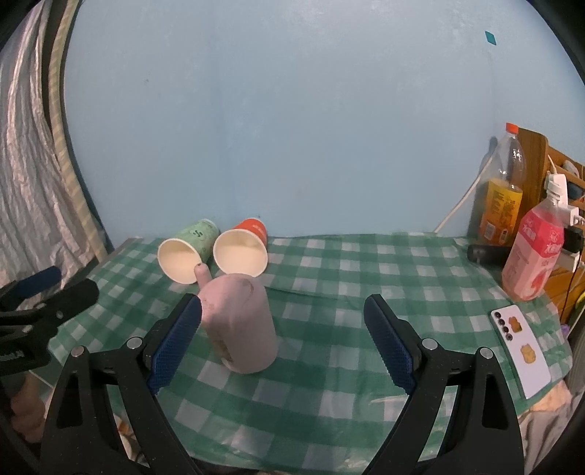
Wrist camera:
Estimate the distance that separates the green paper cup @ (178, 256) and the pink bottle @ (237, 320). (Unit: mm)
Approximately 262 millimeters.
